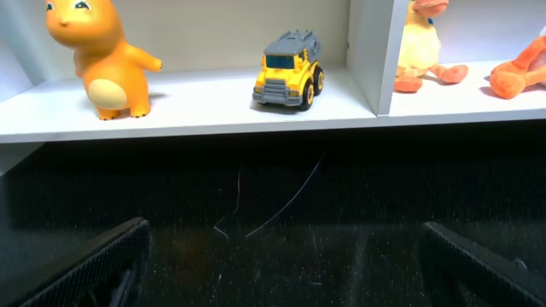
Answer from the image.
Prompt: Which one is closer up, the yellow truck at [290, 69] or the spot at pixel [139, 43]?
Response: The yellow truck at [290, 69].

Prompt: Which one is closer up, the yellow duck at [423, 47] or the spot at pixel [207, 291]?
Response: The spot at pixel [207, 291].

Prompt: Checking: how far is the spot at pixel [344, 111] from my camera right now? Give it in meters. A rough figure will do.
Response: ~0.30 meters.

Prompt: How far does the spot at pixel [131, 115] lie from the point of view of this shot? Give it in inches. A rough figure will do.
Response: ~13 inches.

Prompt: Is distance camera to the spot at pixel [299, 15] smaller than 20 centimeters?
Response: No.

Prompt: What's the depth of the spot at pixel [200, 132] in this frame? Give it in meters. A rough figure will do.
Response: ~0.30 meters.

